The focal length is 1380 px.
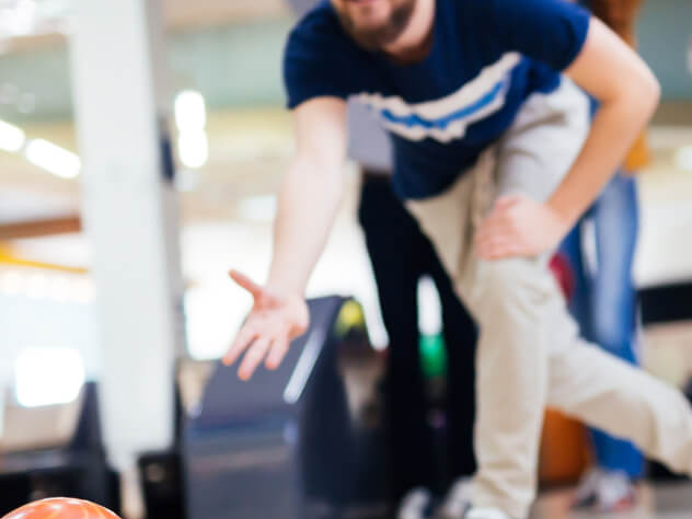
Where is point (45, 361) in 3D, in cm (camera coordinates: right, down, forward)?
(-438, 150, 2059)

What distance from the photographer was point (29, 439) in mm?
5492

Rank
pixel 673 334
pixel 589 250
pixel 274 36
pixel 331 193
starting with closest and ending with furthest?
1. pixel 331 193
2. pixel 589 250
3. pixel 673 334
4. pixel 274 36

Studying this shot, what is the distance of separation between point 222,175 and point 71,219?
11.4 ft

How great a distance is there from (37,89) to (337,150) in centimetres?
846

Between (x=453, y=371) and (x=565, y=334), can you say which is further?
(x=453, y=371)

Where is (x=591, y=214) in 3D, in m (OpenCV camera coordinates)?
(0.66, -0.12, 3.64)

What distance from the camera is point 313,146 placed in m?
2.31

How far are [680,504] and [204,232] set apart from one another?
47.8ft

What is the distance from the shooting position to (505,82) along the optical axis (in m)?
2.45

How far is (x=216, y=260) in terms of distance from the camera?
19.4 meters

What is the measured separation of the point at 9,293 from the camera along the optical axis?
753 inches

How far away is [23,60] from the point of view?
9.44m

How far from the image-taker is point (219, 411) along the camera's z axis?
12.6ft

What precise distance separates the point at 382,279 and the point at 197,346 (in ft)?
60.0

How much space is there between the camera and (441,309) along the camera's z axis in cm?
379

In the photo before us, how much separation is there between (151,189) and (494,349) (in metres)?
3.24

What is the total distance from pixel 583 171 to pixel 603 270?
126cm

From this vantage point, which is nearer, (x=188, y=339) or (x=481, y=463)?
(x=481, y=463)

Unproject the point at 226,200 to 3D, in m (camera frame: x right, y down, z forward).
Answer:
(-1.28, -0.63, 14.98)

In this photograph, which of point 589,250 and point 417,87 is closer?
point 417,87

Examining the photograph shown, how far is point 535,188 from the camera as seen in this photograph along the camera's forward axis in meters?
2.46

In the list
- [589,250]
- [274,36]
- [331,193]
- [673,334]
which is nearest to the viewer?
[331,193]
